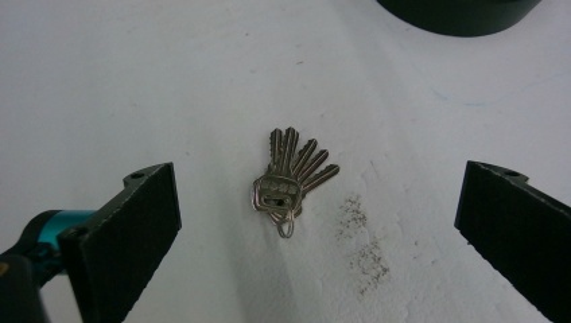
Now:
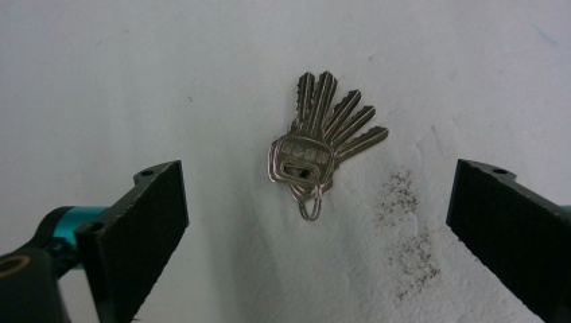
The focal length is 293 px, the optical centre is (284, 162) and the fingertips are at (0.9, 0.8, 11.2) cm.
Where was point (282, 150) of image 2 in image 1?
[262, 186]
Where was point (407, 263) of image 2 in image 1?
[364, 265]
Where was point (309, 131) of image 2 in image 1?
[280, 171]
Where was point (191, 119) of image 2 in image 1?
[189, 168]
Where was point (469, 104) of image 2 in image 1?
[395, 143]
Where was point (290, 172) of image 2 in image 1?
[269, 203]
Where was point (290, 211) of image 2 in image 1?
[271, 234]
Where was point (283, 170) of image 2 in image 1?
[263, 201]
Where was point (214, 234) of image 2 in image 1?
[212, 258]
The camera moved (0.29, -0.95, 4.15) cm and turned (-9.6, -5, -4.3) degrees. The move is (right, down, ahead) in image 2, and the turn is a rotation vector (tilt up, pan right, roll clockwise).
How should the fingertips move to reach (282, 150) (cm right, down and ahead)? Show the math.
Same point in image 1: (262, 186)
Lens distortion: small
With the camera's turn undone = (262, 186) rotated by (9.6, 5, 4.3) degrees = (288, 136)
Shift in y = 136 - 150 = -14 px
Pixels from centre = 136 - 162 = -26 px
Depth = (focal length × move down - pixels from centre × move ahead) / shift = (293 × (-0.95) - (-26) × 4.15) / (-14) = (-278.35 - (-107.9)) / (-14) = -170.45 / (-14) = 12.2 cm
Right of the camera = (x - centre x) × depth / focal length = (282 - 284) × 12.2 / 293 = -0.1 cm
Down from the camera = (y - centre y) × depth / focal length = (150 - 162) × 12.2 / 293 = -0.5 cm
Offset = (right, down, depth) - fingertips = (-0.1, -0.5, 12.2) - (0.9, 0.8, 11.2) = (-1.0, -1.3, 1.0) cm
Between the fingers? maybe
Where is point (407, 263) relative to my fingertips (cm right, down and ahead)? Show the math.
Same point in image 1: (364, 265)
Lens distortion: small
With the camera's turn undone = (364, 265) rotated by (9.6, 5, 4.3) degrees = (382, 221)
Shift in y = 221 - 263 = -42 px
Pixels from centre = 221 - 162 = 59 px
Depth = (focal length × move down - pixels from centre × move ahead) / shift = (293 × (-0.95) - 59 × 4.15) / (-42) = (-278.35 - 244.85) / (-42) = -523.2 / (-42) = 12.5 cm
Right of the camera = (x - centre x) × depth / focal length = (407 - 284) × 12.5 / 293 = 5.2 cm
Down from the camera = (y - centre y) × depth / focal length = (263 - 162) × 12.5 / 293 = 4.3 cm
Offset = (right, down, depth) - fingertips = (5.2, 4.3, 12.5) - (0.9, 0.8, 11.2) = (4.3, 3.5, 1.3) cm
Between the fingers? no
